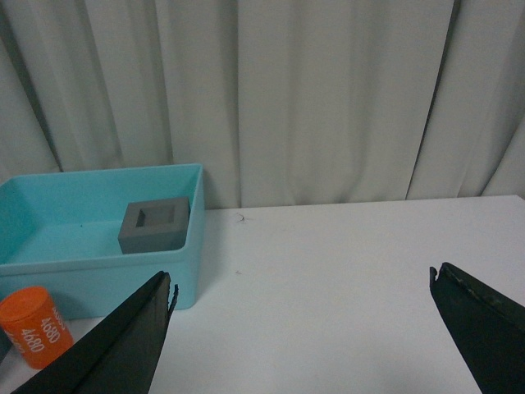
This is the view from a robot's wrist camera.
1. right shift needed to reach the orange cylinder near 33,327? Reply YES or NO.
NO
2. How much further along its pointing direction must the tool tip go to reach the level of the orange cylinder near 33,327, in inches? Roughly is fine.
Around 6 in
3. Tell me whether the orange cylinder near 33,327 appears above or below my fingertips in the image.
Below
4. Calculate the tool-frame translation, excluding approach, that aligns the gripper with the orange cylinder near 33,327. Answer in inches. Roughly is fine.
Left: 9 in, down: 8 in
